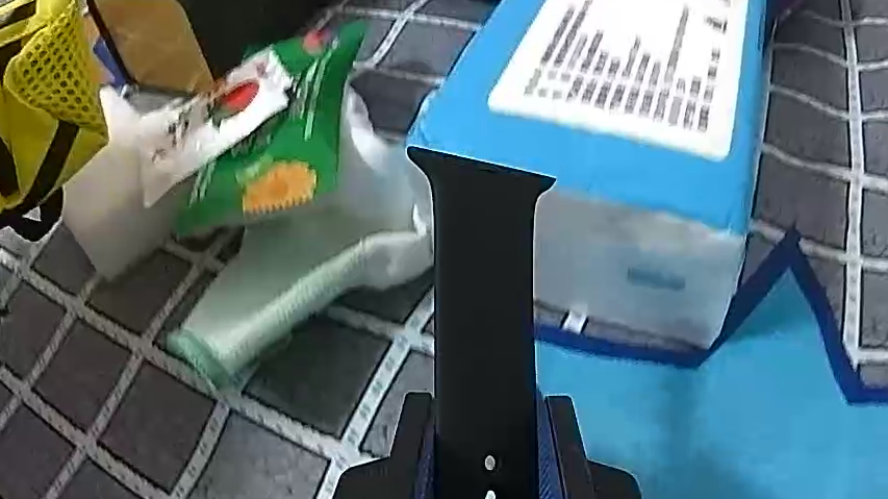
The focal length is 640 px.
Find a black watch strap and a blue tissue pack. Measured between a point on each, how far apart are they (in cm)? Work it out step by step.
Black watch strap: at (483, 376), depth ≈ 11.2 cm
Blue tissue pack: at (642, 84), depth ≈ 16.5 cm
Gap in the image plane ≈ 7.9 cm
Depth gap = 16.5 - 11.2 = 5.3 cm
Total distance = √(gap in the image plane² + depth gap²) = √(7.9² + 5.3²) = 9.5 cm
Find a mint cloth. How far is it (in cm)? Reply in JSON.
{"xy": [268, 303], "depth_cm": 16.6}
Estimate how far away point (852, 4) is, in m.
0.28
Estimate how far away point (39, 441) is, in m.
0.17
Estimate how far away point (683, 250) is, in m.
0.15
